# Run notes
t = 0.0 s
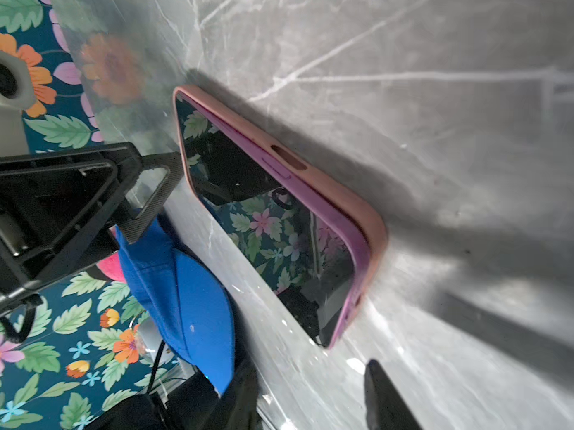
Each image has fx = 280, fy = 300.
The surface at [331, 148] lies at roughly 0.108 meters from the camera.
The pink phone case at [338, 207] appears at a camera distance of 0.100 meters.
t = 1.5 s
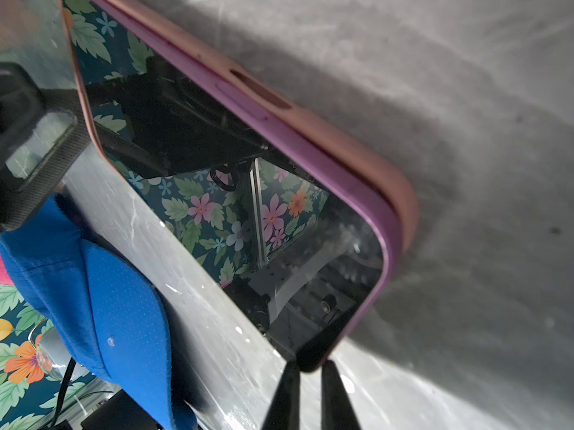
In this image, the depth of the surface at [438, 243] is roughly 0.067 meters.
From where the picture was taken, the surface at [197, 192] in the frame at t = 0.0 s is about 0.182 meters away.
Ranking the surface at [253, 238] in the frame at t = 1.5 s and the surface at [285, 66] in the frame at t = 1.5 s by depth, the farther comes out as the surface at [253, 238] in the frame at t = 1.5 s.
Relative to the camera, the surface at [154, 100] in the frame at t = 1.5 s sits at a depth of 0.107 meters.
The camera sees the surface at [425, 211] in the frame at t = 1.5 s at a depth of 0.066 meters.
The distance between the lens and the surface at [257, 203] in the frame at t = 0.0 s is 0.136 meters.
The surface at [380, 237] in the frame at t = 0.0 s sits 0.098 meters from the camera.
